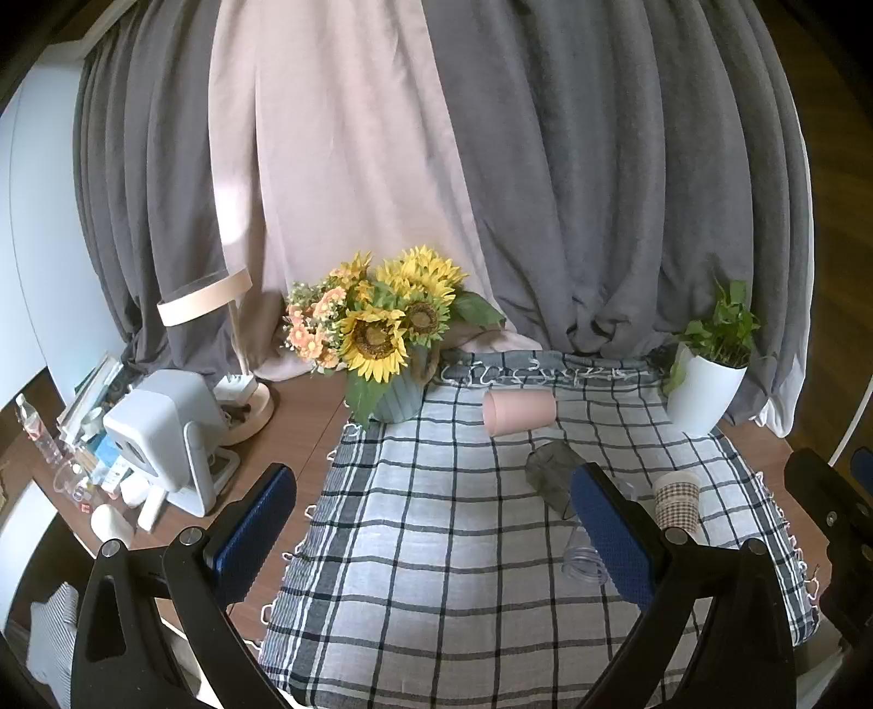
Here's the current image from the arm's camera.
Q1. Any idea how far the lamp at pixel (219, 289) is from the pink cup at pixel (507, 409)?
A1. 47.2cm

